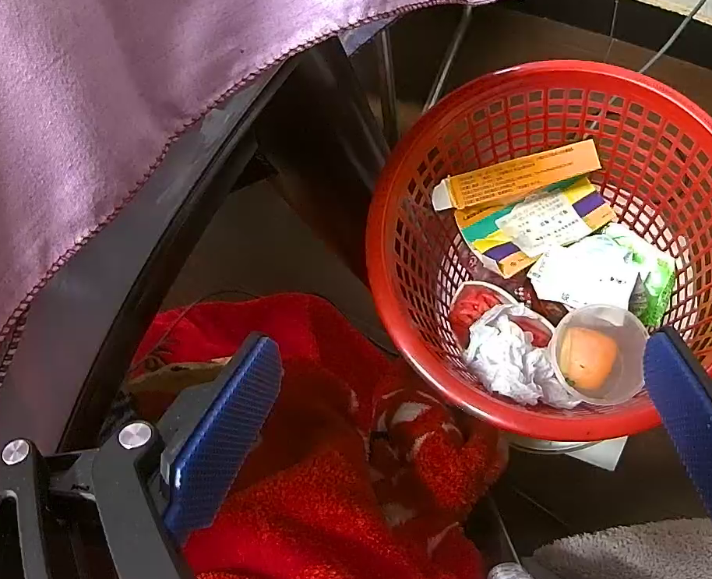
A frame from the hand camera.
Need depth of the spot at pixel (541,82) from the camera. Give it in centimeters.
The spot at pixel (541,82) sits about 23.8 cm away.
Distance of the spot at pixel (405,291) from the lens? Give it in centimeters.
Looks like 23.9 cm.
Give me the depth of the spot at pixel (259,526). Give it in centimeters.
It's roughly 19.9 cm from the lens.
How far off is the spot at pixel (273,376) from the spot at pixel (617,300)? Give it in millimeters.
It comes to 194 mm.
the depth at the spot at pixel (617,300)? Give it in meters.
Depth: 0.228 m.
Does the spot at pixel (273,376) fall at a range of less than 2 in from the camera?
no
